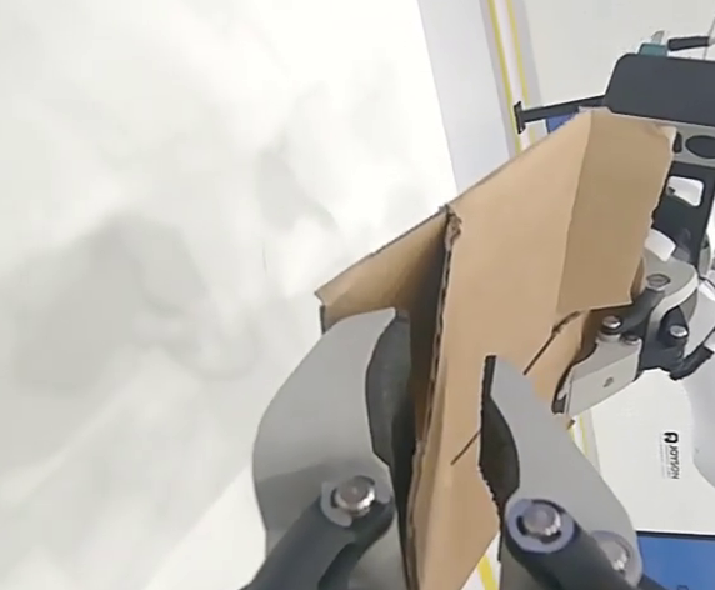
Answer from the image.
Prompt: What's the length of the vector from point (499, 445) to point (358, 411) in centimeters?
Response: 2.7

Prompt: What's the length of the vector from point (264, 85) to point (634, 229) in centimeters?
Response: 27.1

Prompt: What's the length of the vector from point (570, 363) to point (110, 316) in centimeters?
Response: 20.5

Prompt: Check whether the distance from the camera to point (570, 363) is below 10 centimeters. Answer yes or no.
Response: No

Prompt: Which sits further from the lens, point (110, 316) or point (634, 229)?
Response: point (110, 316)

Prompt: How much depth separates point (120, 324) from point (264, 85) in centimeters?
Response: 10.4

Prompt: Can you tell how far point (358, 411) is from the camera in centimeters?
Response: 10.6

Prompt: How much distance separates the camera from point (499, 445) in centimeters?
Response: 10.7

